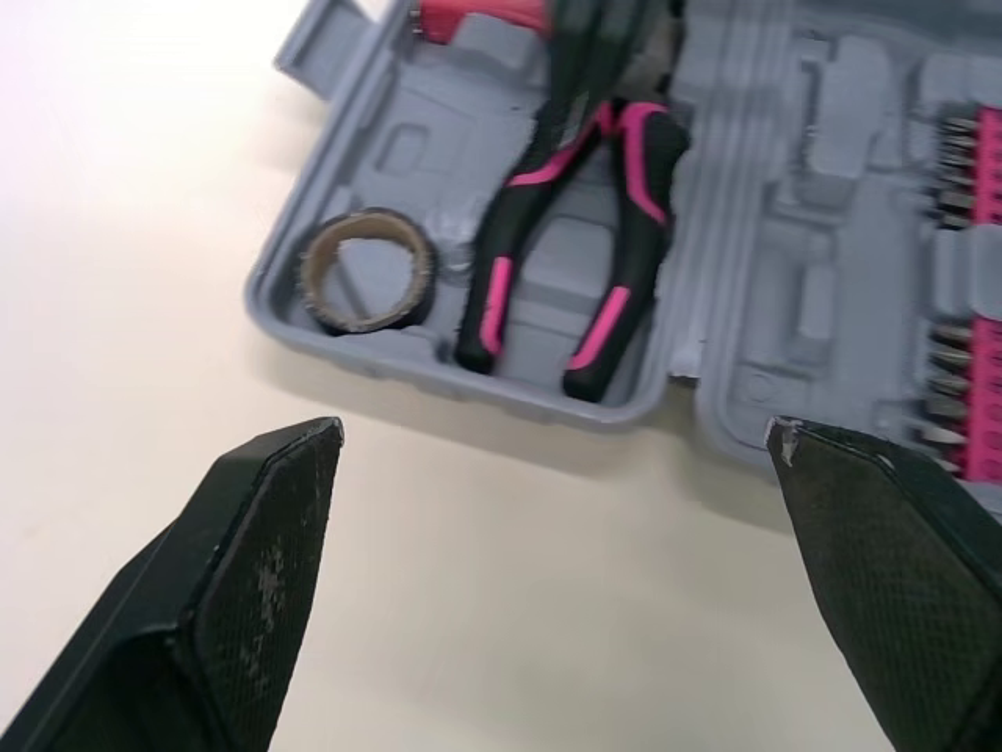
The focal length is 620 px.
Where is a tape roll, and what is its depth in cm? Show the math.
Pixel: (324, 242)
Endpoints: (298, 281), (435, 261)
Span in pixels = √((435 − 298)² + (281 − 261)²) = 138 px
Physical span ≈ 4.0 cm
Distance = focal length × physical span ÷ span in pixels = 620 × 4.0 ÷ 138 = 18.0 cm
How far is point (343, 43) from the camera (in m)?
0.20
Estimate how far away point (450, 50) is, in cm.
21.5
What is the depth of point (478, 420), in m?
0.18
